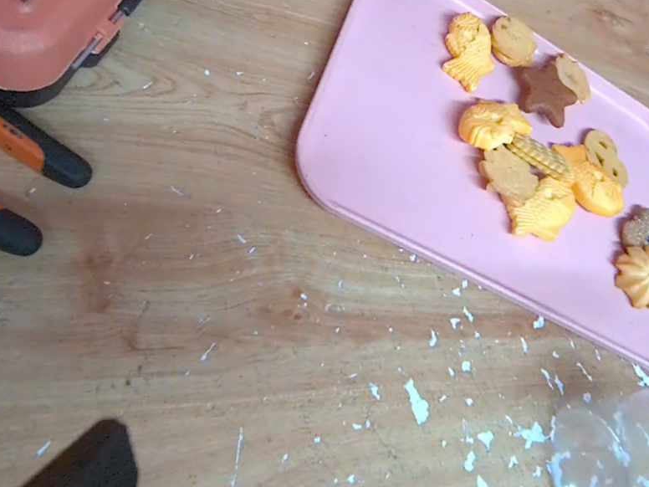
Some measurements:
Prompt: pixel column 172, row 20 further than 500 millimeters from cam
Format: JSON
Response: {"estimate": false}

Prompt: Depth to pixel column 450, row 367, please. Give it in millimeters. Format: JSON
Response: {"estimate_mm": 322}

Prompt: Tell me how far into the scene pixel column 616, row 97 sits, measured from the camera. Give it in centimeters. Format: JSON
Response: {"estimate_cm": 45.2}

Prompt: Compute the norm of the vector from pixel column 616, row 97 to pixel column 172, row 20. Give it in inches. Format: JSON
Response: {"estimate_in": 14.5}

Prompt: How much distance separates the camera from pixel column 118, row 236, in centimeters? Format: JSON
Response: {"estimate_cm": 28.1}

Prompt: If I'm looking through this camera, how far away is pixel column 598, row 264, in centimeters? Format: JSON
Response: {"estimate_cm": 38.7}

